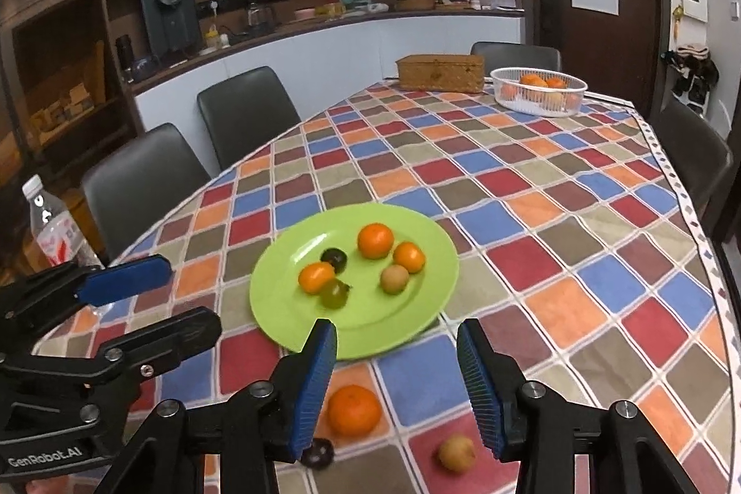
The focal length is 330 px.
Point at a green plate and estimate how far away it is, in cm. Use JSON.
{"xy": [375, 322], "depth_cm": 29.2}
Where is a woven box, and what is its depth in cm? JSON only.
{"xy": [419, 71], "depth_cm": 89.0}
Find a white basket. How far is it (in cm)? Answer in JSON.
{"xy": [514, 96], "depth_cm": 70.8}
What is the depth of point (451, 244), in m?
0.345
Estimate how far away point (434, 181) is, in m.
0.491
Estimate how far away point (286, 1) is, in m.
1.552
